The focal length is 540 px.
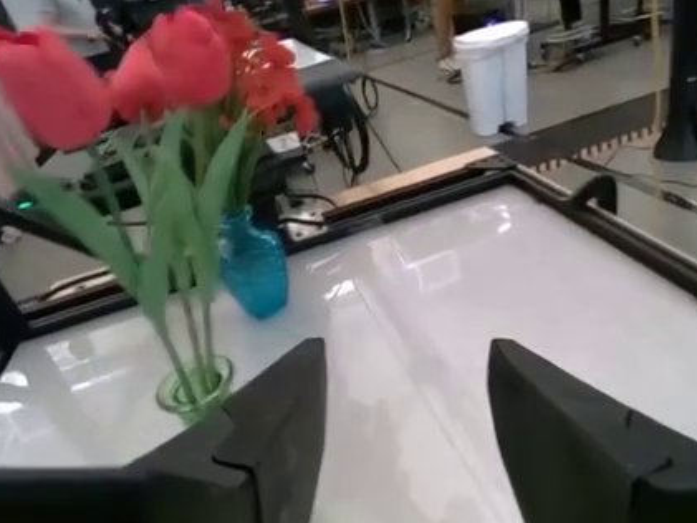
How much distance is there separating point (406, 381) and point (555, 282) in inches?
7.99

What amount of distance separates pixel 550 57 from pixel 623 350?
503.3 cm

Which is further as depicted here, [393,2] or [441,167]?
[393,2]

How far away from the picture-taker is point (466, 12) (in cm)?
495.1

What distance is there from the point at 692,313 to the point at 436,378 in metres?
0.24

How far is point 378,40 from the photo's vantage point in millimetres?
5765

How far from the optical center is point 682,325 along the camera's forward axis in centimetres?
46.3

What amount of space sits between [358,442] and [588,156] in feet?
9.78

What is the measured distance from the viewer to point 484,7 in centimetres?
490.7

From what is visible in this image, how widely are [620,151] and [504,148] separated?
27.12 inches

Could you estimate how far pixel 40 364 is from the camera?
67.2 cm

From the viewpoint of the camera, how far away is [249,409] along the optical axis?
0.07 meters

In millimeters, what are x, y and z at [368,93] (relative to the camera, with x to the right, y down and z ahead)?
(205, -1686, 5446)

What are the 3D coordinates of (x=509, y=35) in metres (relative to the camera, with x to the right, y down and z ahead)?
(1.017, -1.426, 3.399)

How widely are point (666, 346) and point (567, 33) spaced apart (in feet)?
16.85

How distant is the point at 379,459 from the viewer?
417 mm

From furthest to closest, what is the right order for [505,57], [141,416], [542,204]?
1. [505,57]
2. [542,204]
3. [141,416]

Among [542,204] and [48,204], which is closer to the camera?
[48,204]

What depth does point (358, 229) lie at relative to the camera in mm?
780

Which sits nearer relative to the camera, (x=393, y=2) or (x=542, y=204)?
(x=542, y=204)

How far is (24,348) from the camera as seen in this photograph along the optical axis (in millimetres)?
718

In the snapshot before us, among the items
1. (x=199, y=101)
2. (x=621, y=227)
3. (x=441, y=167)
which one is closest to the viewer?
(x=199, y=101)

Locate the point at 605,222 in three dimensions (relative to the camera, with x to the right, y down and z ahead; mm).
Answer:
(300, -45, 622)
